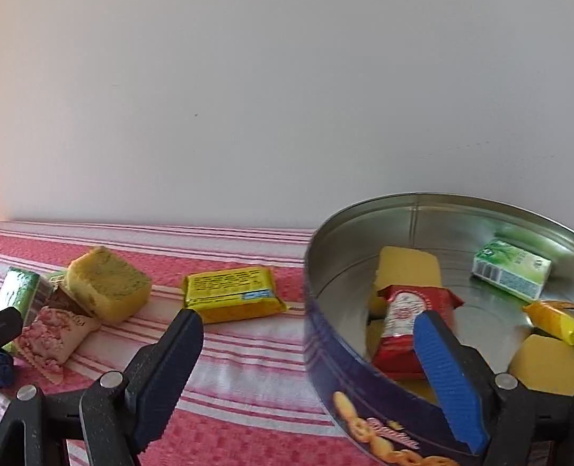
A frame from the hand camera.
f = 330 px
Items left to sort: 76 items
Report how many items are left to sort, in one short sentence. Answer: There are 76 items left to sort.
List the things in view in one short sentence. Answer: A large round tin holding several packets and blocks, a yellow packet, a tan block and other small items on a red striped cloth, and black gripper fingers are in view.
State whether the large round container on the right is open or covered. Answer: open
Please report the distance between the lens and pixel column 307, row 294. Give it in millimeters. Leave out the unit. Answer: 176
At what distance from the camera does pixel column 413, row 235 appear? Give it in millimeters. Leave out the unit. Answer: 322
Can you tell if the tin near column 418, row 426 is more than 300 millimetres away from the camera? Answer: no
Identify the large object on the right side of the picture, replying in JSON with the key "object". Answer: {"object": "round tin"}
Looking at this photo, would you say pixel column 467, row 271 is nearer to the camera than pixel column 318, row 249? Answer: no
